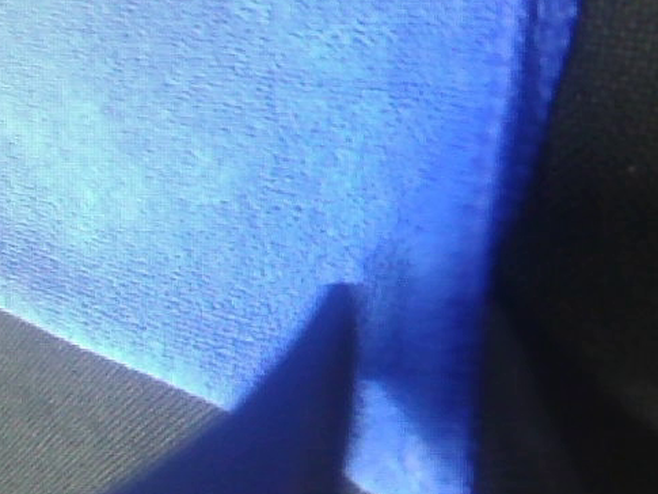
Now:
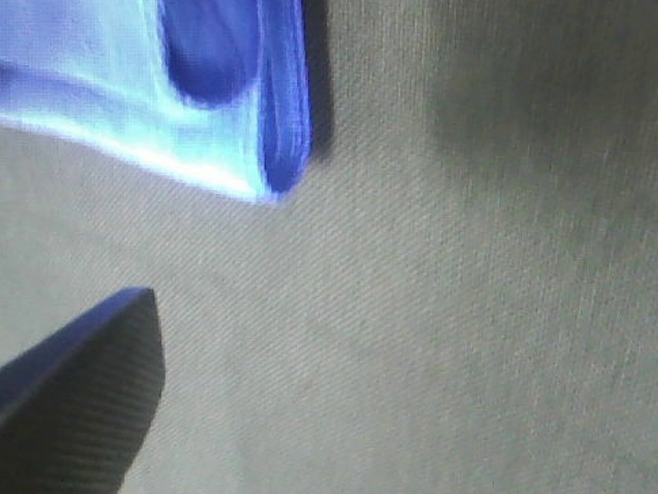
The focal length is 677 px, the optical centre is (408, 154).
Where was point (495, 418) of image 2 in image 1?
out of view
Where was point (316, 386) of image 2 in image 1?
out of view
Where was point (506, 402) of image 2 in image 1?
out of view
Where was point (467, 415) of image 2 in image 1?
out of view
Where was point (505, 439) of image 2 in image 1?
out of view
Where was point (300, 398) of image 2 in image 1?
out of view
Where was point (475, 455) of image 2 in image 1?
out of view
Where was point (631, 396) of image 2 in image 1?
out of view
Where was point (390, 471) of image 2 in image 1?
out of view
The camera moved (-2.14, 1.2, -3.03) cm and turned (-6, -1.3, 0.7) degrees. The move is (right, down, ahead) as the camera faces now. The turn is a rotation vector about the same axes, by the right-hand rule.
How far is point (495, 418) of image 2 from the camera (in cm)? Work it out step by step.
In image 1: out of view, so can't triangulate
Estimated depth ≈ 19.7 cm
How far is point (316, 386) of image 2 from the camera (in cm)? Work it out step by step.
In image 1: out of view, so can't triangulate
Estimated depth ≈ 23.0 cm
